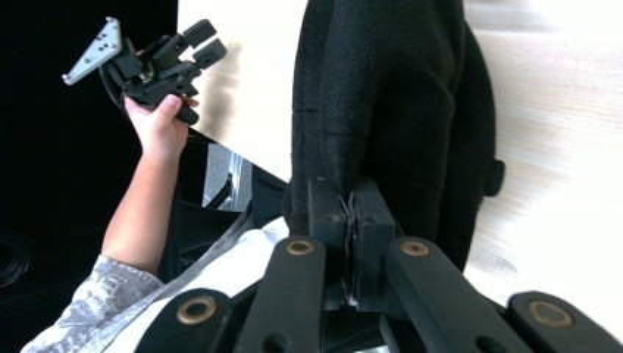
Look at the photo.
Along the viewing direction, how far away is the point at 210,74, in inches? ~20.4 inches
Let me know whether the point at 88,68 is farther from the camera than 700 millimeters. no
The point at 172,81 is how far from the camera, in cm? ~38.7 centimeters
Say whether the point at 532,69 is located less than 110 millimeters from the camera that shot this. no
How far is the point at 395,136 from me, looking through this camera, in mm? ~124 millimeters
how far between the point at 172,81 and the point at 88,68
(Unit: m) ~0.086 meters
